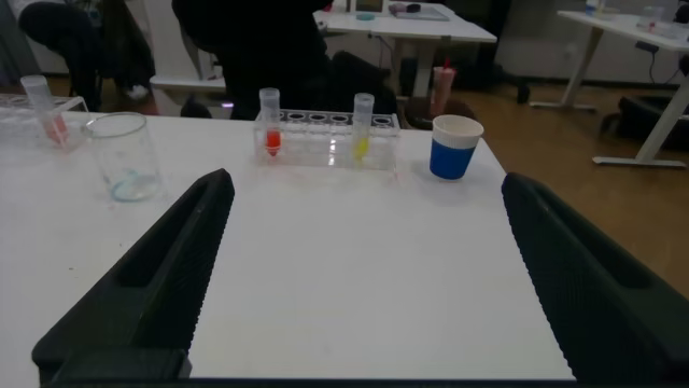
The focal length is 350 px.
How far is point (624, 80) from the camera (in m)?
3.447
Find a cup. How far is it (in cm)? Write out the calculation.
Location: (458, 130)
Opposite edges: (453, 179), (458, 116)
Size in pixels = sqrt((458 - 453)^2 + (179 - 116)^2) = 63 px
Physical size: about 10.1 cm
Depth = focal length * physical size / size in pixels = 350 * 10.1 / 63 = 56.1 cm
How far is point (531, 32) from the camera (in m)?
3.181
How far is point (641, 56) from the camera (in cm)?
330.5
